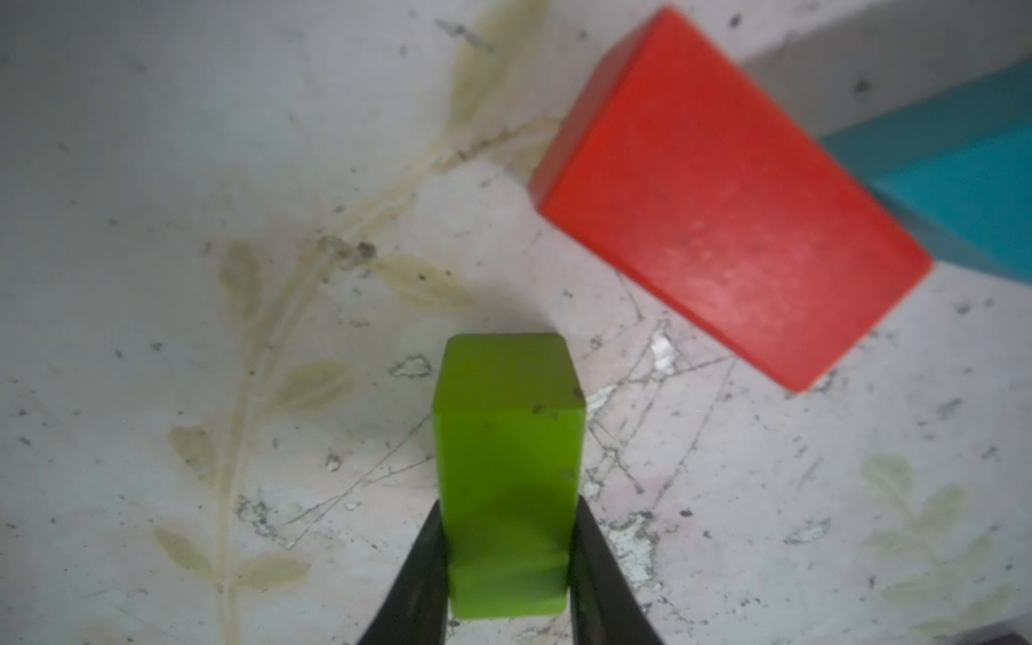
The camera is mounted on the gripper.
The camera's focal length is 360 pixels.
How wide is the green brick, for grasping purposes? Answer in meters. Tell me briefly. Looks like 0.028 m.
How far off is the red block from whoever took this picture? Answer in meters. Tell me briefly. Approximately 0.052 m.
What's the distance from my viewpoint to the green brick? Answer in meters. Tell me briefly. Maybe 0.071 m.
